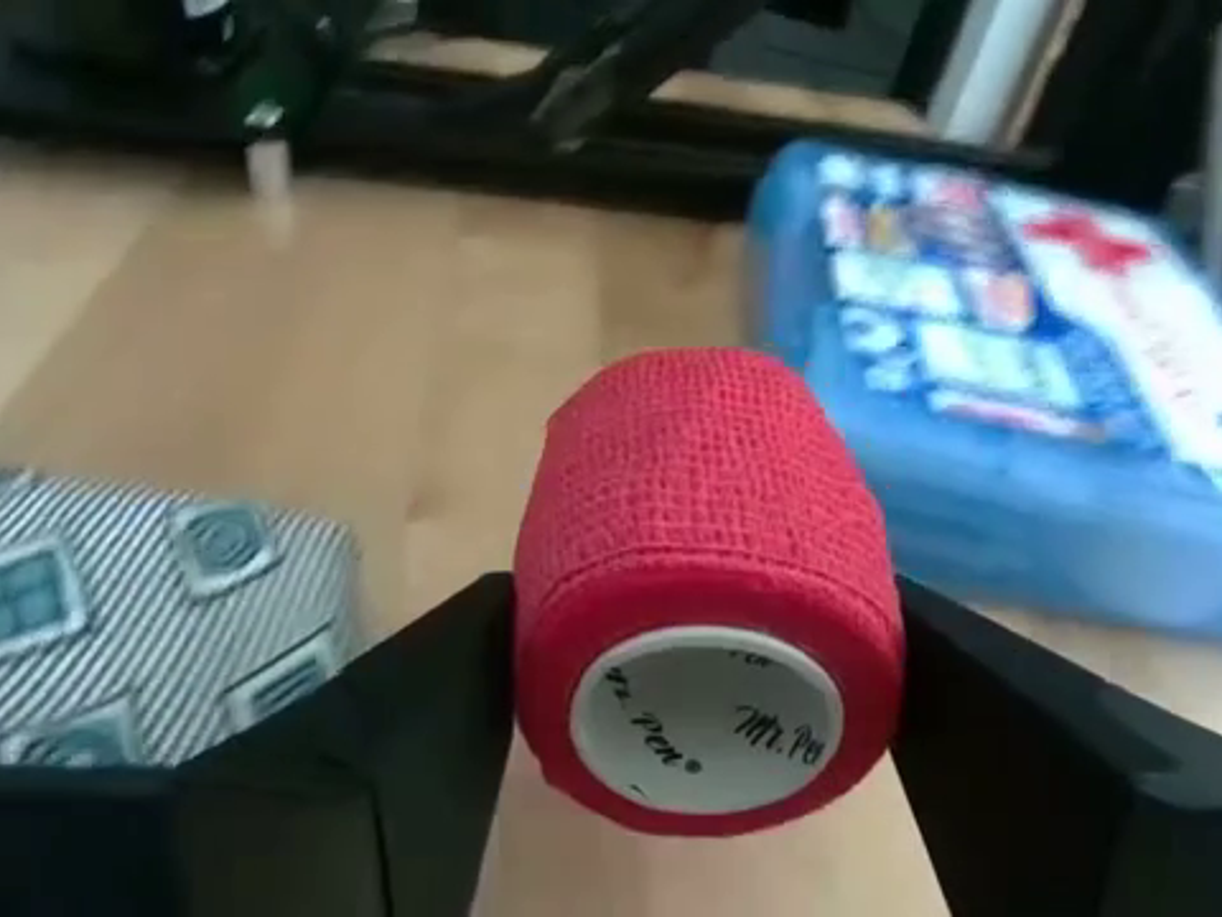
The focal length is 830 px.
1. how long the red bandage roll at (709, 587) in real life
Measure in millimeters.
About 61 mm, I think.
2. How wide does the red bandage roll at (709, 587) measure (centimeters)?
That'd be about 4.1 cm.
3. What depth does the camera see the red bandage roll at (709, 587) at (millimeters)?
Around 79 mm.
